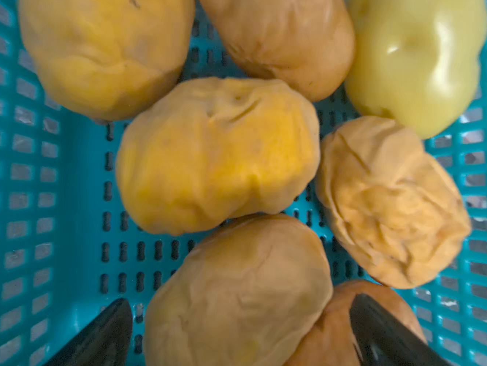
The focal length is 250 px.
how far from the paler yellow potato seen at [217, 157] are the gripper tips right now
Report lengths in cm. Format: JSON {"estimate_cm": 5.8}
How far forward is the teal basket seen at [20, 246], measured from the fingertips along where the gripper points, in cm? Format: JSON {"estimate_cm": 1.4}
Operator check: the teal basket left or right of TCP? Format: JSON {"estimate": "left"}
